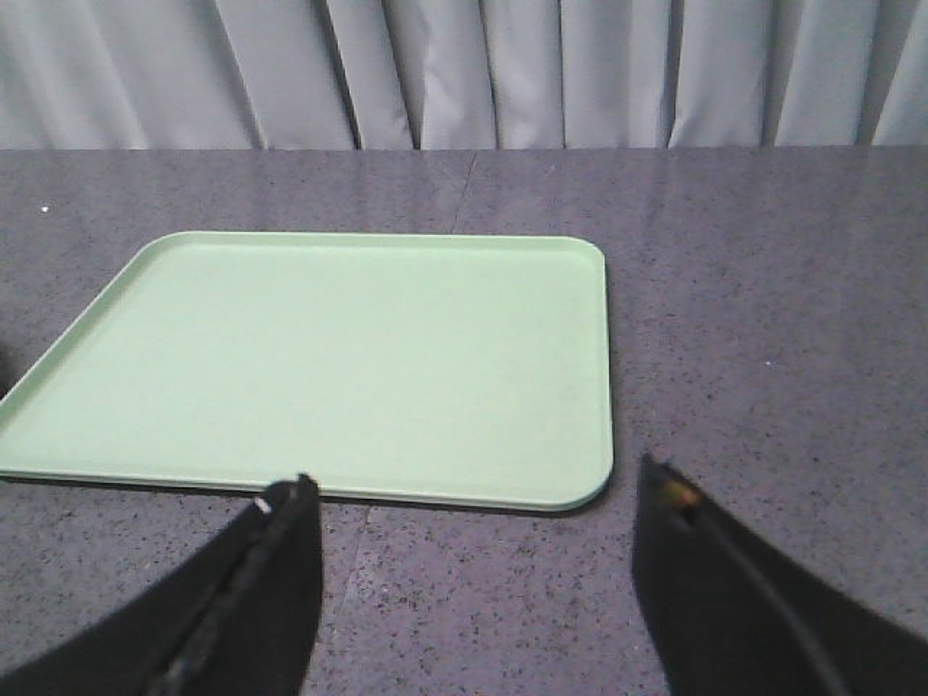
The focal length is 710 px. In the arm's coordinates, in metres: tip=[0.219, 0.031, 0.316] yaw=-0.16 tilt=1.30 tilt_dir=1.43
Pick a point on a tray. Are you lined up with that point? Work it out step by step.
Tray: at (387, 366)
Spot straight below the gripper: below the picture
Offset right in the picture ≈ -0.068 m
Offset up in the picture ≈ 0.284 m
Picture right, in the arm's axes = (cos(yaw), sin(yaw)) = (cos(-0.16), sin(-0.16)) = (0.987, -0.159)
Picture up, in the arm's axes = (-sin(yaw), cos(yaw)) = (0.159, 0.987)
Move = offset right × picture right + offset up × picture up = -0.068 × (0.987, -0.159) + 0.284 × (0.159, 0.987) = (-0.022, 0.291) m
Target = tip + move = (0.219, 0.031) + (-0.022, 0.291) = (0.197, 0.322) m
Length of the move = √((-0.022)² + 0.291²) = 0.292 m
Lined up (within 0.02 m)? 0.292 ≥ 0.02, so no
